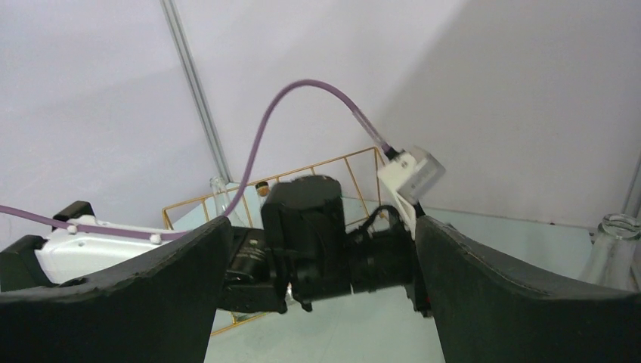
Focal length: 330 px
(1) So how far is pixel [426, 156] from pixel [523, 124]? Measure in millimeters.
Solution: The segment joining pixel [426, 156] and pixel [523, 124] has a length of 582 millimeters.
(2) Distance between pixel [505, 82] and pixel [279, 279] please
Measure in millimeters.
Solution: Going straight from pixel [505, 82] to pixel [279, 279] covers 664 millimeters.
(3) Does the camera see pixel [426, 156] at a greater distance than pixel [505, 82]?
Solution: No
